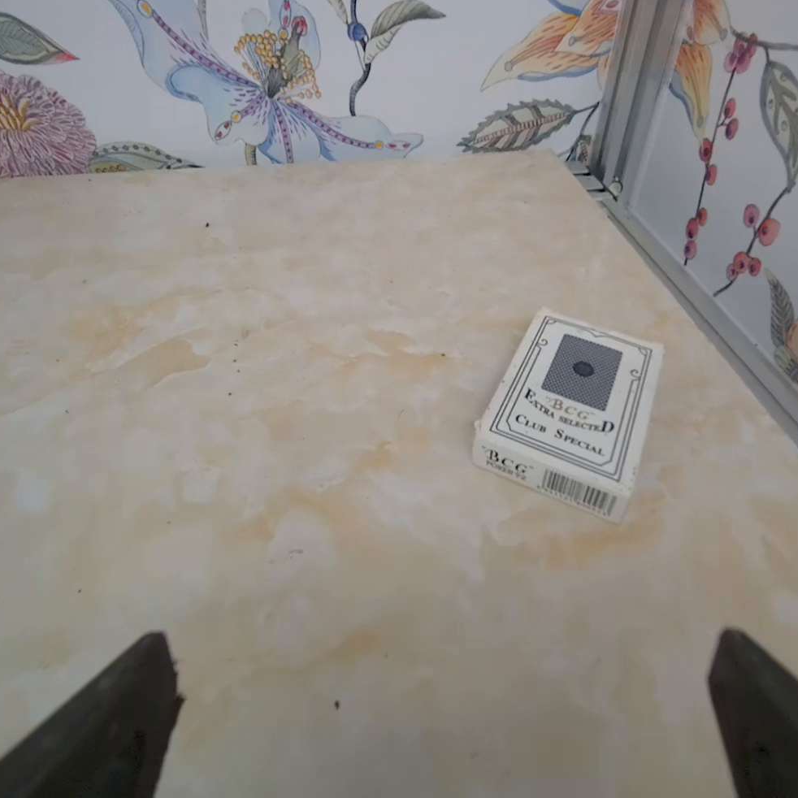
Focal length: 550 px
> camera to the card box @ x=570, y=410 distance pls
In centimetres, please. No need to be exact.
24 cm
> Figure out whether the card box @ x=570, y=410 lies left or right of the hand.
right
